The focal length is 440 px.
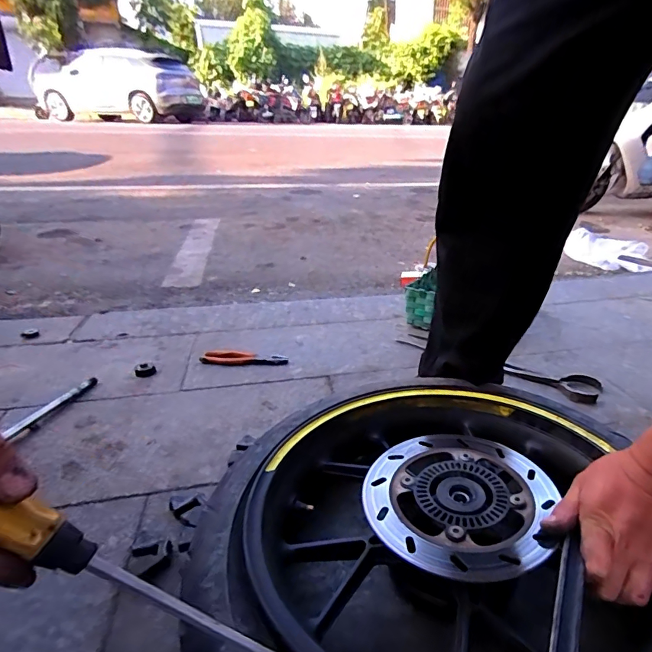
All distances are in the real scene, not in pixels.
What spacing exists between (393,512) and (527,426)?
282 millimetres

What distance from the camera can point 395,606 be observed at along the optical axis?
44.7 centimetres

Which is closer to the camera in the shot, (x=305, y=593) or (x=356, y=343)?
(x=305, y=593)

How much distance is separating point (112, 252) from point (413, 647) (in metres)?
2.48

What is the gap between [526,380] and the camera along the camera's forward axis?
89.8 centimetres

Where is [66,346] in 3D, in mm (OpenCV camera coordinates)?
(-632, 70, 1212)

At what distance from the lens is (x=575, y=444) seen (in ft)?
1.75

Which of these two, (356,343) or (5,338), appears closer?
(356,343)

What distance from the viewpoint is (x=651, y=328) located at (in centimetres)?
109.7

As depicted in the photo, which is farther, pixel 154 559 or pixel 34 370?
pixel 34 370

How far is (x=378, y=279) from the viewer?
200.3 centimetres

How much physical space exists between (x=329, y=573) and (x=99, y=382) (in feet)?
2.37

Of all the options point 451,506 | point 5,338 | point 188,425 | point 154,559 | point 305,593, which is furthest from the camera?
point 5,338

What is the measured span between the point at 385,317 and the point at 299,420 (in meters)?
0.76

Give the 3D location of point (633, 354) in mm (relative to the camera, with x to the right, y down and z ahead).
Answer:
(762, 72, 972)

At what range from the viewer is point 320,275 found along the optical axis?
210.1 centimetres

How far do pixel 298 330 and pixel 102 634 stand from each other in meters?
0.84

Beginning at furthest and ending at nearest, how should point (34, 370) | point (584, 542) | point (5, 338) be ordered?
point (5, 338)
point (34, 370)
point (584, 542)

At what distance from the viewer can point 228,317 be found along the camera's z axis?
4.334ft

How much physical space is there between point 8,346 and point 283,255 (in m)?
1.39

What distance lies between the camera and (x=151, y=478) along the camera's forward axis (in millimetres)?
699

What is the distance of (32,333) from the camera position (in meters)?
1.29

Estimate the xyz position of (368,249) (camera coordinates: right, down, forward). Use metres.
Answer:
(0.251, -0.376, 2.365)
